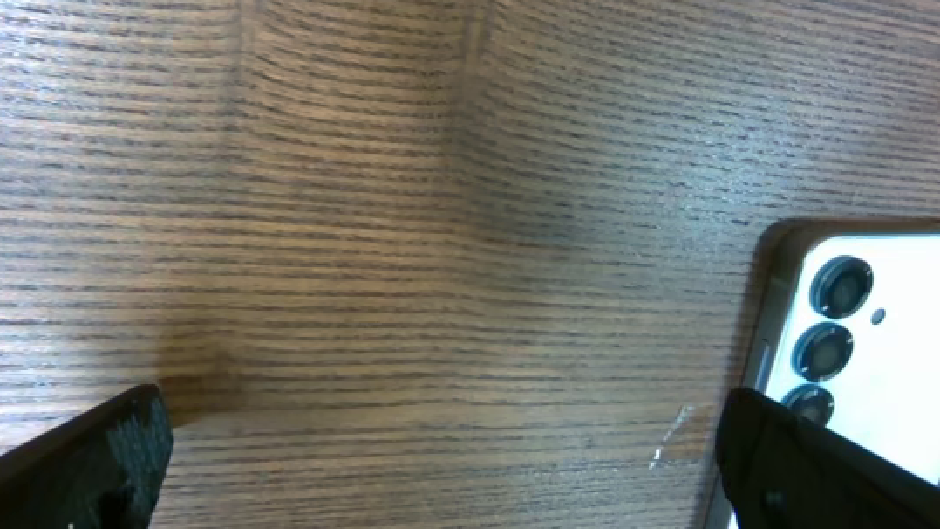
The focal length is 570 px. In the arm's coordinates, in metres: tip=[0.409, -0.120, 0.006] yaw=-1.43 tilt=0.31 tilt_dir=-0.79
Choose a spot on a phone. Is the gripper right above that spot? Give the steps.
Phone: pixel (888, 299)
Where the gripper would land: (425, 365)
Gap right in the picture ≈ 0.108 m
Gap up in the picture ≈ 0.007 m
Picture right, in the arm's axes = (cos(yaw), sin(yaw)) = (cos(-1.43), sin(-1.43)) = (0.140, -0.990)
Picture up, in the arm's axes = (-sin(yaw), cos(yaw)) = (0.990, 0.140)
Move = gap right × picture right + gap up × picture up = 0.108 × (0.140, -0.990) + 0.007 × (0.990, 0.140) = (0.022, -0.106) m
Goal = tip + move = (0.409, -0.120) + (0.022, -0.106) = (0.431, -0.226) m
Distance to move = √(0.022² + (-0.106)²) = 0.108 m
Lined up (within 0.02 m)? 0.108 ≥ 0.02, so no
